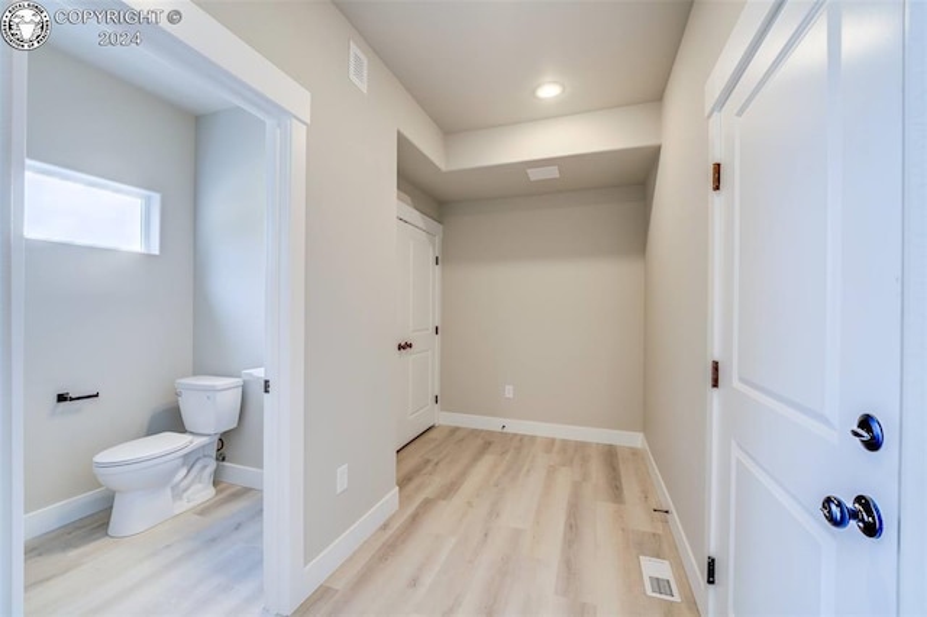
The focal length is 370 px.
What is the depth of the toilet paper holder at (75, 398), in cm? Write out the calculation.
Edge pixels: (55, 398), (99, 393)
Real span ≈ 24.8 cm
Span in the image = √((99 - 55)² + (398 - 393)²) = 44 px
Depth = focal length × real span / span in the image = 370 × 24.8 / 44 = 208.5 cm
